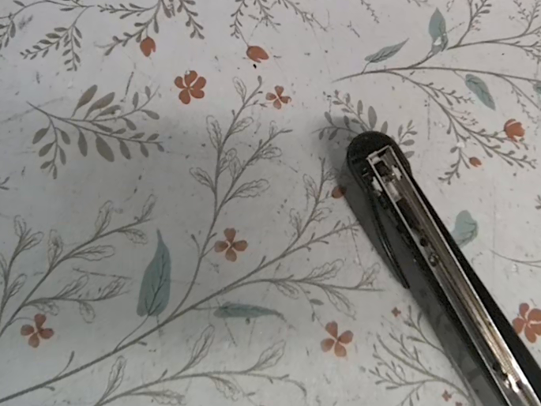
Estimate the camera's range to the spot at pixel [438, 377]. 24.5 centimeters.
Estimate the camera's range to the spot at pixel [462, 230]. 26.4 centimeters.
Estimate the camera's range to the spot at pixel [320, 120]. 27.3 centimeters.
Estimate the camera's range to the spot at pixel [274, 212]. 25.9 centimeters.
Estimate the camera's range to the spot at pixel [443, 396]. 24.3 centimeters.
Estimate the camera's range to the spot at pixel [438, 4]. 29.7 centimeters.
